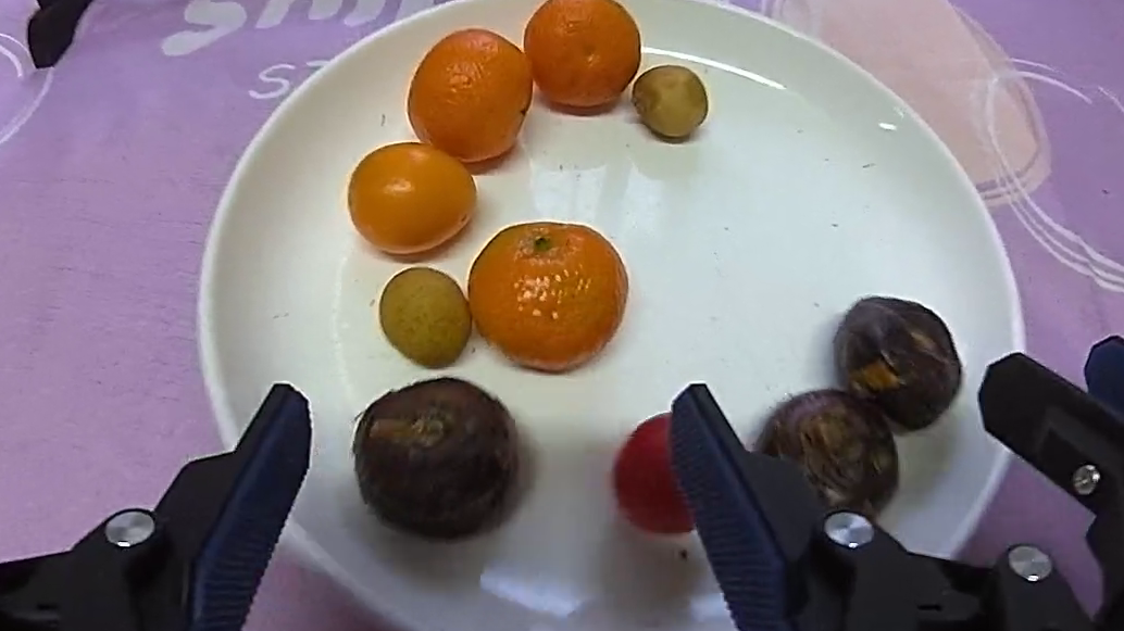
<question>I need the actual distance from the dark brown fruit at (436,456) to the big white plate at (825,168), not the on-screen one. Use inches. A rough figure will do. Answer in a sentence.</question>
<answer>The estimated distance from the big white plate to the dark brown fruit is 7 inches.</answer>
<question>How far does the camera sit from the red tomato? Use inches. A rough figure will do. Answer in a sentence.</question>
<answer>The z-distance from the camera to the red tomato is 6 inches.</answer>
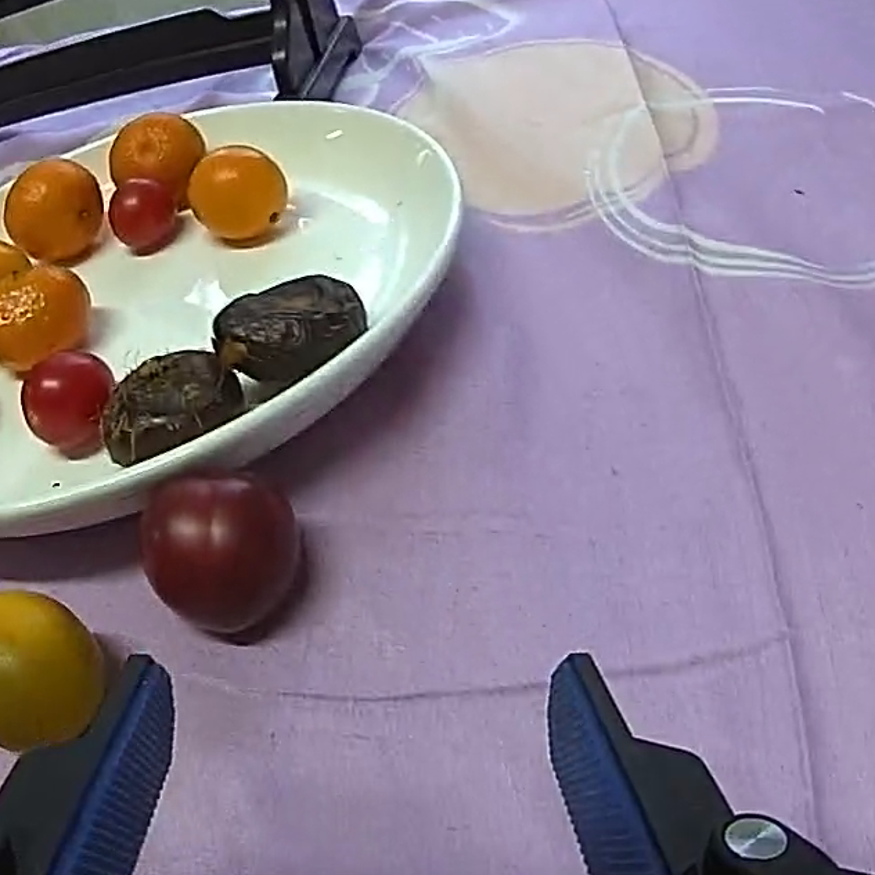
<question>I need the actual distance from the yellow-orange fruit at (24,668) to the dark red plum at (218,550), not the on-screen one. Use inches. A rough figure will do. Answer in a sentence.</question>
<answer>The estimated distance from the dark red plum to the yellow-orange fruit is 2 inches.</answer>
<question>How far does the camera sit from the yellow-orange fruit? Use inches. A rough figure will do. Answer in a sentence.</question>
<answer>The z-distance from the camera to the yellow-orange fruit is 7 inches.</answer>
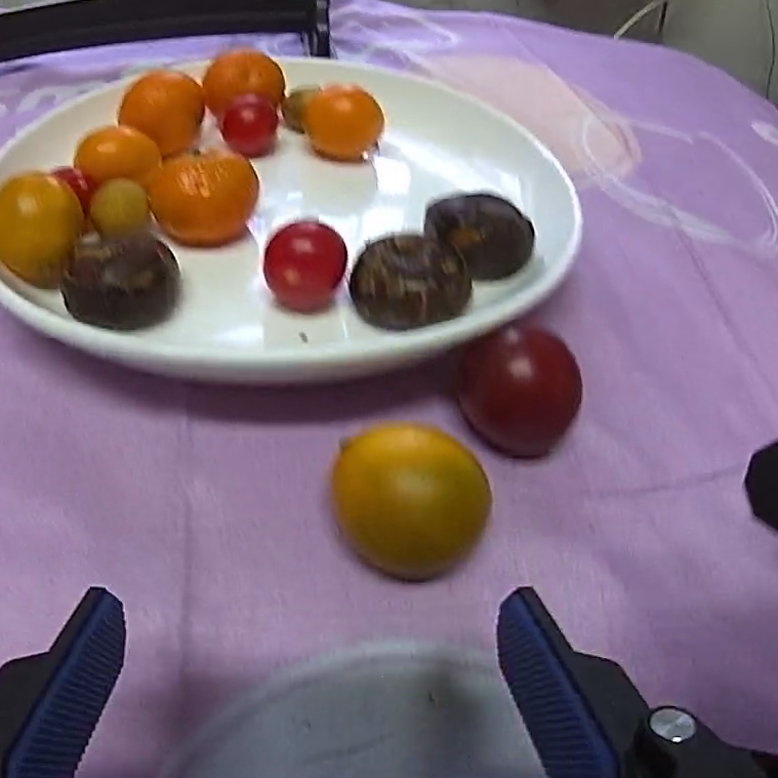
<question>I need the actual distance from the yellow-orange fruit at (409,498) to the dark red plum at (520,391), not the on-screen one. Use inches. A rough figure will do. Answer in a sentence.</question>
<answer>The estimated distance from the dark red plum to the yellow-orange fruit is 2 inches.</answer>
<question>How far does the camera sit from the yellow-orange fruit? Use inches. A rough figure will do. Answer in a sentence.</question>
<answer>The z-distance from the camera to the yellow-orange fruit is 6 inches.</answer>
